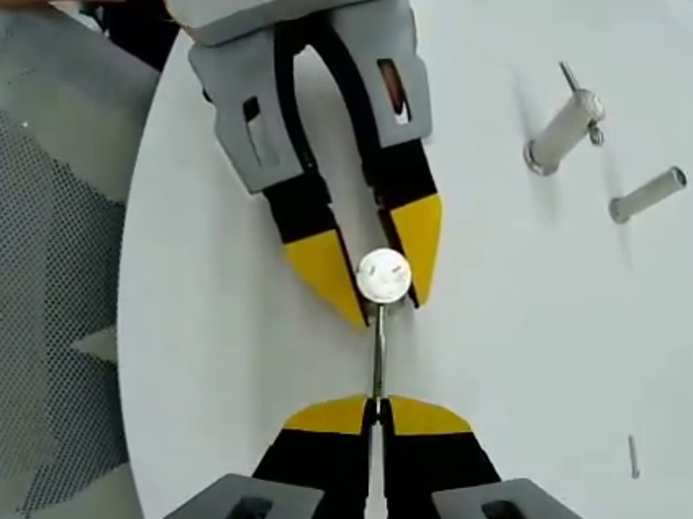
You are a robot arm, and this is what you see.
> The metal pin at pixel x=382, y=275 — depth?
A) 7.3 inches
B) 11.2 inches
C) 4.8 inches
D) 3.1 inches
C
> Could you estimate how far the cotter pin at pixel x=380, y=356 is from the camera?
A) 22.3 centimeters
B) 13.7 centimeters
B
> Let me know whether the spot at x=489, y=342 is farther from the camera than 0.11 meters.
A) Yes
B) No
A
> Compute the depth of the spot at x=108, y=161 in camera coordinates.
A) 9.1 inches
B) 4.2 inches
A
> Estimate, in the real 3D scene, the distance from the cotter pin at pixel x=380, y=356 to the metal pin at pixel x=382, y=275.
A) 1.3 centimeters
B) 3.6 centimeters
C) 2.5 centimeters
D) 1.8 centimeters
B
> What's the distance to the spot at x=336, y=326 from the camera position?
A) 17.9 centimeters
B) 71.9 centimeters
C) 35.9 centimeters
A
